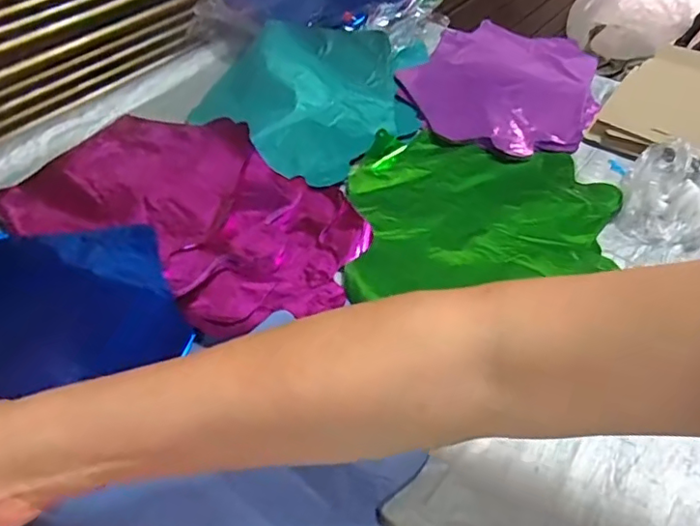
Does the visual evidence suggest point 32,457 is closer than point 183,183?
Yes

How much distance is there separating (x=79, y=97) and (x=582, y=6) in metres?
1.680

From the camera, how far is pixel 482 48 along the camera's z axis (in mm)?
694

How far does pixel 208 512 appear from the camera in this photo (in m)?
0.374

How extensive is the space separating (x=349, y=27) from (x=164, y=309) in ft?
1.259

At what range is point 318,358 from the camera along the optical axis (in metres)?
0.273

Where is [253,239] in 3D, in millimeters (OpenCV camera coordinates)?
(-83, -22, 529)

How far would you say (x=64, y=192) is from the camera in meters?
0.611

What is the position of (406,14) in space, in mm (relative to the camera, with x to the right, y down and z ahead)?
(73, -322, 718)

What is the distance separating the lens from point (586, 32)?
1867 millimetres

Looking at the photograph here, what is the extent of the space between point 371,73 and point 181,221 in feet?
0.885

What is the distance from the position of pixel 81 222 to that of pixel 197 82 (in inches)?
9.64

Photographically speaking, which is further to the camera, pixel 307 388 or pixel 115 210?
pixel 115 210

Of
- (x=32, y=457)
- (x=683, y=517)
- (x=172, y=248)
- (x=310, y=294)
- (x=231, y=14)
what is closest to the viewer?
(x=32, y=457)

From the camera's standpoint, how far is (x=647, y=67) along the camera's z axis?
5.520ft

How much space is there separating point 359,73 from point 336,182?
0.163 metres

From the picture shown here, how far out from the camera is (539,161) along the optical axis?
0.547 meters

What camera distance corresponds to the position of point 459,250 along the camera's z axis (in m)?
0.495

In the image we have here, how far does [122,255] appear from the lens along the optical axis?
0.525 m

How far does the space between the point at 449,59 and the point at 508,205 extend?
28.4 cm

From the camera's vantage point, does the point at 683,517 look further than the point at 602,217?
No

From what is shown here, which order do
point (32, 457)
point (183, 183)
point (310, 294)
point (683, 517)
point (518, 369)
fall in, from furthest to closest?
point (183, 183) → point (310, 294) → point (683, 517) → point (32, 457) → point (518, 369)

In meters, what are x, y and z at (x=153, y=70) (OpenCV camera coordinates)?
(-0.241, -0.243, 0.748)
